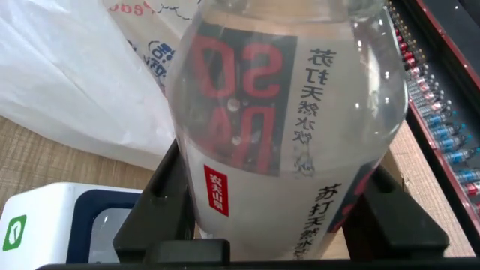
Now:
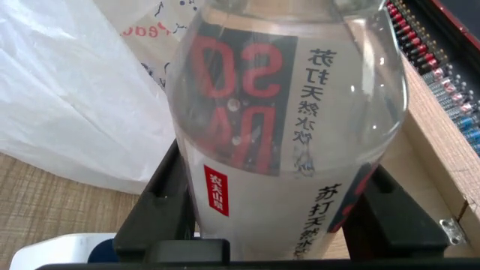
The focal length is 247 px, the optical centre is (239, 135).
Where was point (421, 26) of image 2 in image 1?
[404, 25]
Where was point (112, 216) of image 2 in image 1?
[94, 177]
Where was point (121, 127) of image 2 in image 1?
[106, 95]
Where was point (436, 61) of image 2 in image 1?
[414, 60]
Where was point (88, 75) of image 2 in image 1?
[78, 46]
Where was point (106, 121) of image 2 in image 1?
[94, 89]
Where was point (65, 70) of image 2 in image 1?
[58, 40]
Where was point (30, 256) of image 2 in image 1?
[22, 202]
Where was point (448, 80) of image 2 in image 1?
[423, 79]
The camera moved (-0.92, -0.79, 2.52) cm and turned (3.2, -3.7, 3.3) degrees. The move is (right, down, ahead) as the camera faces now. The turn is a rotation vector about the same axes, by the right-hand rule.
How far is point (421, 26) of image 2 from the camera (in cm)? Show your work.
Same point in image 1: (404, 25)
Lens distortion: small
Without the rotation = (404, 25) rotated by (-3.2, 3.7, -3.3) degrees = (417, 27)
Parallax in x = 417 - 421 = -4 px, too small to triangulate
Depth ≈ 164.4 cm
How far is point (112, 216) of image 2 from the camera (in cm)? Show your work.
Same point in image 1: (94, 177)
Lens distortion: small
Without the rotation = (94, 177) rotated by (-3.2, 3.7, -3.3) degrees = (116, 197)
Parallax in y = 197 - 216 = -19 px
Pixels from centre = 197 - 135 = 62 px
Depth = (focal length × move down - pixels from centre × move ahead) / parallax = (247 × (-0.79) - 62 × 2.52) / (-19) = (-195.13 - 156.24) / (-19) = -351.37 / (-19) = 18.5 cm
